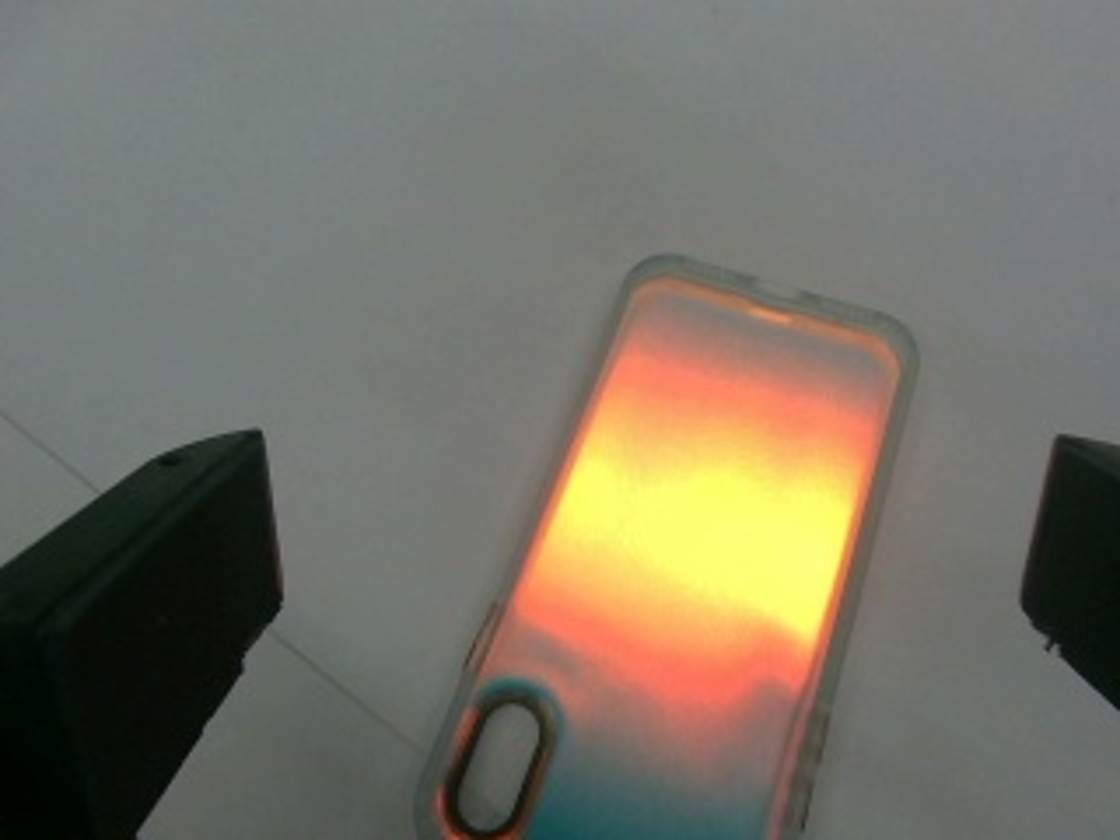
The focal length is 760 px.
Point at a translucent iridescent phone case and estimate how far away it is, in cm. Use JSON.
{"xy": [663, 638], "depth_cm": 17.4}
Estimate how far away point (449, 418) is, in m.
0.196
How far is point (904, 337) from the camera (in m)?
0.196
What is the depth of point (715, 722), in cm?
16.7
